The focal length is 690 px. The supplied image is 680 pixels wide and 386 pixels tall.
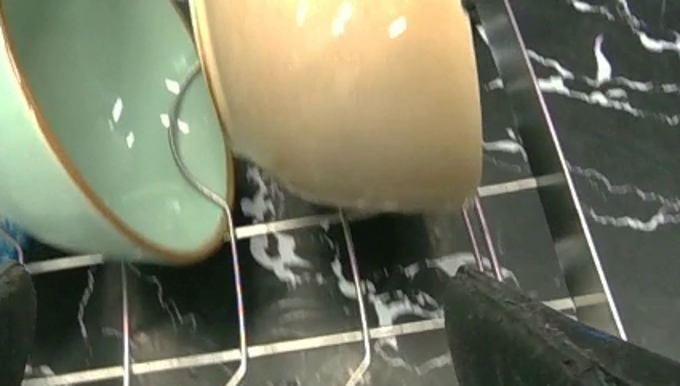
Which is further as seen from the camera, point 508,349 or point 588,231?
point 588,231

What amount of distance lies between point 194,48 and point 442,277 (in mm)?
128

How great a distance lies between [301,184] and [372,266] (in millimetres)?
84

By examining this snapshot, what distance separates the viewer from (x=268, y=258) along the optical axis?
276mm

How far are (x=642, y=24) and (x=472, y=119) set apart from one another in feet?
0.607

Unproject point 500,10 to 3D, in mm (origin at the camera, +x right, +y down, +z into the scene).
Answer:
(68, -79, 312)

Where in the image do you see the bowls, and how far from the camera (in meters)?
(82, 80), 0.236 meters

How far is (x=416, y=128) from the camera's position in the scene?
16.4 centimetres

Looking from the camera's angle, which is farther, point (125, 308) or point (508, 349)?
point (125, 308)

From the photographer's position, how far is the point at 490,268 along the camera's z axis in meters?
0.269

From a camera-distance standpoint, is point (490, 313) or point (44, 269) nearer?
point (490, 313)

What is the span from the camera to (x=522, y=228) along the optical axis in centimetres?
27.4

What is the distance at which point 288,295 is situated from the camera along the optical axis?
268 millimetres

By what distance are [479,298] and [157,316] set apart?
0.168 meters

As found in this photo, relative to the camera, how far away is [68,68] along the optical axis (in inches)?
9.15

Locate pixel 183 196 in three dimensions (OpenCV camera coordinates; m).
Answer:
(-0.055, 0.001, 0.239)

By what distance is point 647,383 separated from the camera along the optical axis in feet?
0.292

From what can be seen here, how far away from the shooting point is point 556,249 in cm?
27.0
